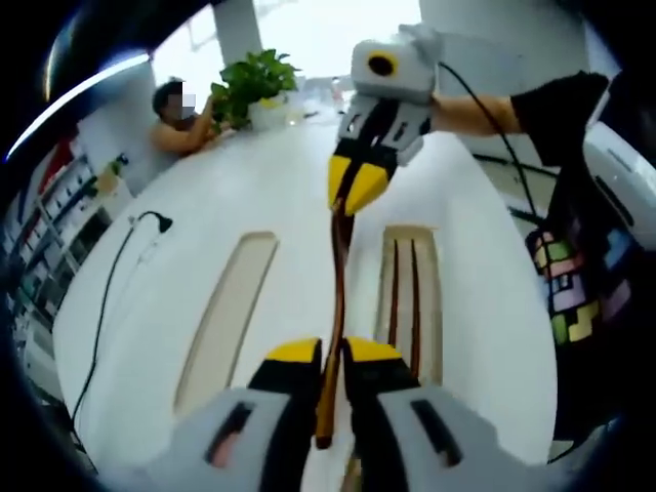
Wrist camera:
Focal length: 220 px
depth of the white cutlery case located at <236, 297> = 0.201 m.
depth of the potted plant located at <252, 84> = 0.616 m.
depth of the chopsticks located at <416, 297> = 0.170 m.
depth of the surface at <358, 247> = 0.225 m.
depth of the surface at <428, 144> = 0.415 m.
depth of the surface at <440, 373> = 0.121 m.
